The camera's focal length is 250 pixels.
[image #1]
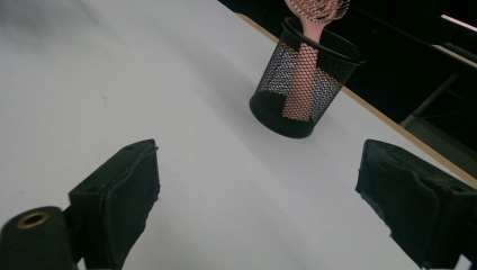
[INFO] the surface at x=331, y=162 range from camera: 0.259 m
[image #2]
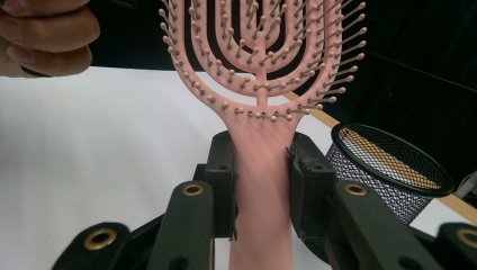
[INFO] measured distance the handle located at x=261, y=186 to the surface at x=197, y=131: 0.260 m
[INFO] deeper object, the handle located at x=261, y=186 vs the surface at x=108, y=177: The surface at x=108, y=177
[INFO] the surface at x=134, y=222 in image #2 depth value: 0.196 m
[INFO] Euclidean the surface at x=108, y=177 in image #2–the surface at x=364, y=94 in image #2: 1.441 m
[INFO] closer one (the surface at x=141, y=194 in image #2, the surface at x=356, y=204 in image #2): The surface at x=356, y=204 in image #2
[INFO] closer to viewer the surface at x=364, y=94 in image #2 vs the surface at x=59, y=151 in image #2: The surface at x=59, y=151 in image #2
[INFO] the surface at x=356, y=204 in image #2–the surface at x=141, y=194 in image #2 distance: 0.202 m
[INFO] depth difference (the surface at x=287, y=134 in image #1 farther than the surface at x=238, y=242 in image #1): 0.109 m
